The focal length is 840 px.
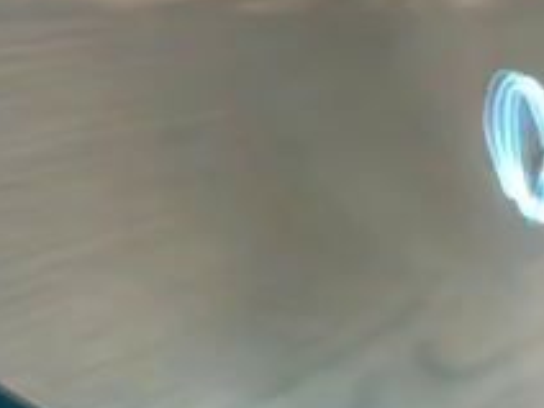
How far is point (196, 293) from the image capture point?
0.34 metres

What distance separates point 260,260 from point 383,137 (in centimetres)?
14.2

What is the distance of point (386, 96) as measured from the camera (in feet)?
1.61

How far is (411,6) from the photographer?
530 millimetres

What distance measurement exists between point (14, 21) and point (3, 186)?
55mm

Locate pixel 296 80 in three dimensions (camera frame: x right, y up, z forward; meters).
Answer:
(0.011, 0.060, 0.413)

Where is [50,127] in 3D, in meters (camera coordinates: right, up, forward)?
(-0.076, 0.026, 0.279)

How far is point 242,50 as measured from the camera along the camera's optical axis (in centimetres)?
37.7

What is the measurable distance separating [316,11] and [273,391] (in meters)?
0.19

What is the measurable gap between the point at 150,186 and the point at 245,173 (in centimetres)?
6.2

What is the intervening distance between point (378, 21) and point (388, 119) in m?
0.06

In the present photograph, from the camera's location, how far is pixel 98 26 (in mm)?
302

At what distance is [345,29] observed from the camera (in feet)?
1.50

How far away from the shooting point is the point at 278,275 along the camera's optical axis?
0.39 m

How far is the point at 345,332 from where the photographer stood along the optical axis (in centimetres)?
42.9

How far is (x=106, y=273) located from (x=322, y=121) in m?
0.17

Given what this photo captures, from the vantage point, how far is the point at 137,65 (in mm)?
317

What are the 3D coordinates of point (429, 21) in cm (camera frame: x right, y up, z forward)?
(10.0, 11.7, 55.1)
